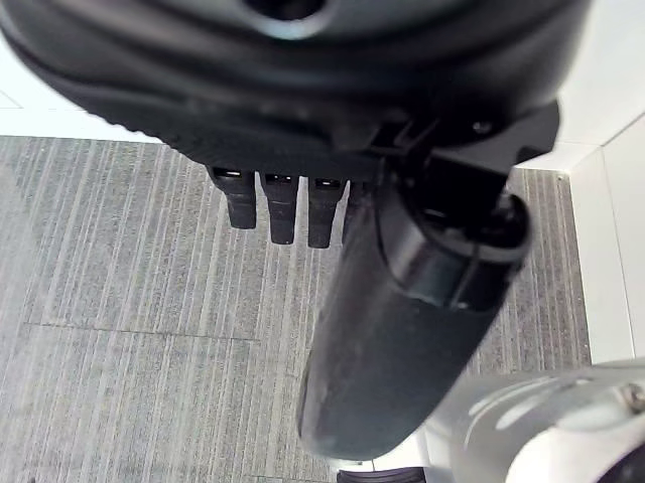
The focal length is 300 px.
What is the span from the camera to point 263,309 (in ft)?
2.006

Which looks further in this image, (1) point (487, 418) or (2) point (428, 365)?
(1) point (487, 418)

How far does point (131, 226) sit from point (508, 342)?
81.3 cm

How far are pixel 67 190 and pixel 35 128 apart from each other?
16.4 centimetres

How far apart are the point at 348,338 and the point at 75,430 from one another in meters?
0.748

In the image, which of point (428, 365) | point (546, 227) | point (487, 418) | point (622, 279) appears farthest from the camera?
point (546, 227)

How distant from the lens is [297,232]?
25.85 inches

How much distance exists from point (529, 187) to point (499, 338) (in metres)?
0.343

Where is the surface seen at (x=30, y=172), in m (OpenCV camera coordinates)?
(-0.718, -0.187, 0.704)

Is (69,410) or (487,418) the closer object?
(487,418)

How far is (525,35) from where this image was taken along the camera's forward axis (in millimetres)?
42

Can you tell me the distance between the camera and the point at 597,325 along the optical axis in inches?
22.72

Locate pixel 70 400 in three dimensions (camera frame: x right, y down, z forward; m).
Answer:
(-0.497, 0.277, 0.560)

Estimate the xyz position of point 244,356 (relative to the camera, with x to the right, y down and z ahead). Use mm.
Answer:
(-179, 201, 584)

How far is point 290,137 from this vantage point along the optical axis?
5.6 centimetres

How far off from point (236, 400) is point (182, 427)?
0.102m

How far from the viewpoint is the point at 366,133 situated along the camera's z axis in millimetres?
55

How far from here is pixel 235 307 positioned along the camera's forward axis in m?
0.612

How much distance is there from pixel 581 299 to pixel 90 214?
1.049 meters

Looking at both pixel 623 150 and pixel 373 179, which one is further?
pixel 623 150

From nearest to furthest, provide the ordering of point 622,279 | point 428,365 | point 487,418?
point 428,365, point 487,418, point 622,279

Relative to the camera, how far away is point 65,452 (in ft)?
1.755

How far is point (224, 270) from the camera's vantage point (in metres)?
0.635
